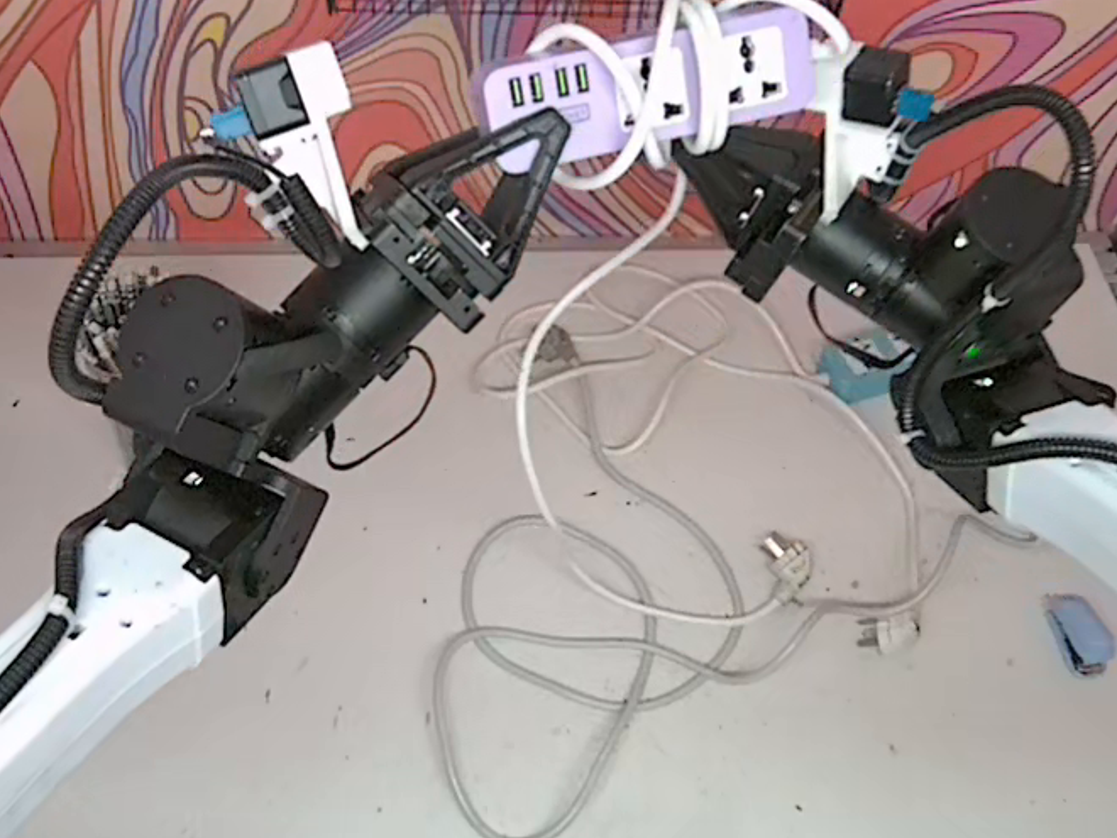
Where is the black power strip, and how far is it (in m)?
(632, 547), 1.012 m
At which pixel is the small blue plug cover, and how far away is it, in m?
(1078, 634), 0.934 m
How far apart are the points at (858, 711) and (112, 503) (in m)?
0.61
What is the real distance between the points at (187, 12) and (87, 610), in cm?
69.7
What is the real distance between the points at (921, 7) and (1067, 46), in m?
0.14
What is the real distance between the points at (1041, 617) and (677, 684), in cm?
29.2
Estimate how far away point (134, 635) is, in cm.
50.8
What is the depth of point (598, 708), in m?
0.92
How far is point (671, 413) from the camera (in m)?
1.07
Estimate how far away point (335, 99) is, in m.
0.54
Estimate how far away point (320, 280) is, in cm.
57.3
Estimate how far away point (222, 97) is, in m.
1.14
